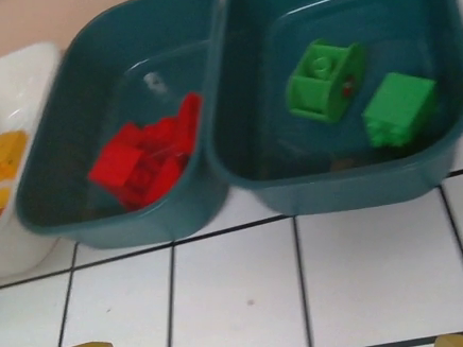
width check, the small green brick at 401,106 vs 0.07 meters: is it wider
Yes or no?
No.
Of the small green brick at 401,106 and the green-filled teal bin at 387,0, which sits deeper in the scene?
My answer is the green-filled teal bin.
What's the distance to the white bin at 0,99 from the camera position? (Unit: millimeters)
It's 481 millimeters away.
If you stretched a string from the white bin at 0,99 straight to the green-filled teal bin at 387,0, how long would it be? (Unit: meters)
About 0.432 meters.
